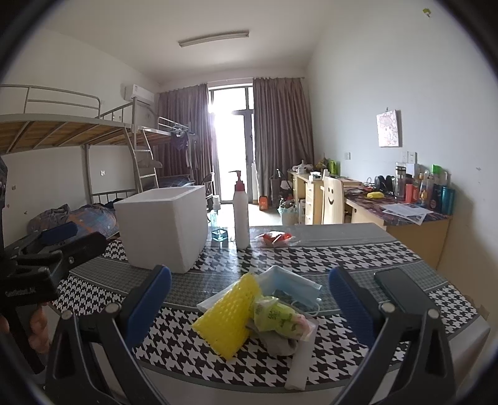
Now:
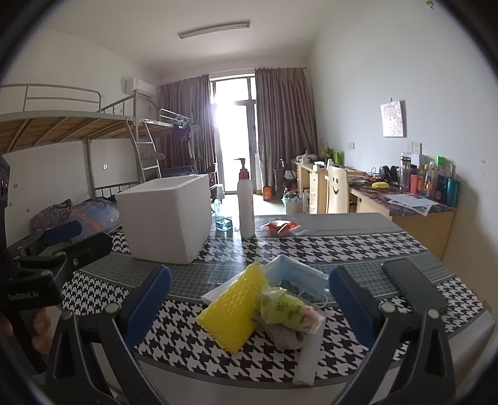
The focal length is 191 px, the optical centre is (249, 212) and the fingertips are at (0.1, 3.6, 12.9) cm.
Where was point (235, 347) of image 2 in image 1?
[229, 353]
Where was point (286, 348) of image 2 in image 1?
[279, 355]
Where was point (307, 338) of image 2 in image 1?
[300, 345]
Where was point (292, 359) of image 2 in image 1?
[285, 365]
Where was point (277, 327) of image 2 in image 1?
[270, 334]
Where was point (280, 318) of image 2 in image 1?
[273, 325]
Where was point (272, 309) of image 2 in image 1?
[265, 317]
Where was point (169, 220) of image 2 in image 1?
[166, 230]
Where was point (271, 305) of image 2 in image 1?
[264, 313]
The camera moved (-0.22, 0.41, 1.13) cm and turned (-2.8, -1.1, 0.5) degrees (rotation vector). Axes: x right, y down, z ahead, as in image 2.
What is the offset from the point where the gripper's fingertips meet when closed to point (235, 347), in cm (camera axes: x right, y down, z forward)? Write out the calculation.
Same point in image 1: (229, 353)
Lens distortion: too large to triangulate
Estimated depth ≈ 17.9 cm
Right of the camera ≈ -1.6 cm
Down from the camera ≈ 15.5 cm
From the fingertips = (right, down, depth) − fingertips = (-1.6, 15.5, 17.9) − (0.1, 3.6, 12.9) = (-1.7, 11.9, 5.0) cm
Between the fingers? no
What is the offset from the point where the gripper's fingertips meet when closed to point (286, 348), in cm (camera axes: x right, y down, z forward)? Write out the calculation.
Same point in image 1: (279, 355)
Lens distortion: too large to triangulate
Estimated depth ≈ 16.7 cm
Right of the camera ≈ 4.1 cm
Down from the camera ≈ 14.9 cm
From the fingertips = (right, down, depth) − fingertips = (4.1, 14.9, 16.7) − (0.1, 3.6, 12.9) = (4.0, 11.3, 3.8) cm
Between the fingers? no
